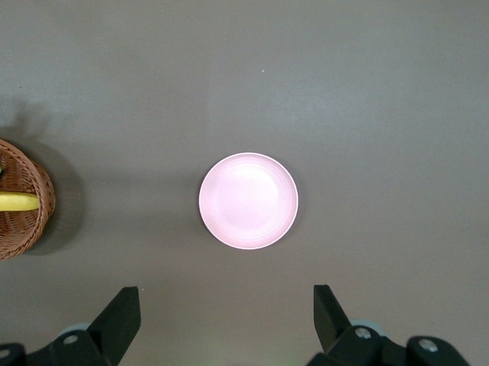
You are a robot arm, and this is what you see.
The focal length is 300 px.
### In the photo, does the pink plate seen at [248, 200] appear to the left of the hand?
no

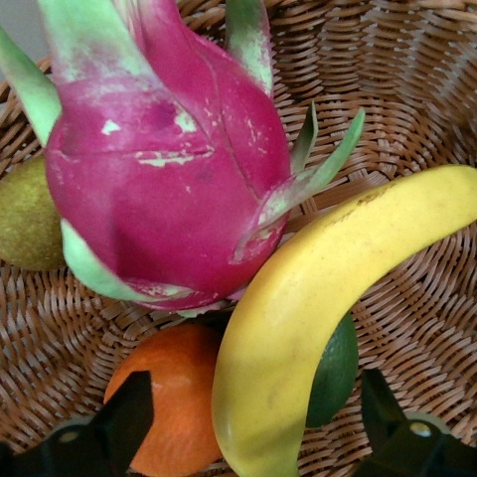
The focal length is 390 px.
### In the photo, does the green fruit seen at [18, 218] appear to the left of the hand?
yes

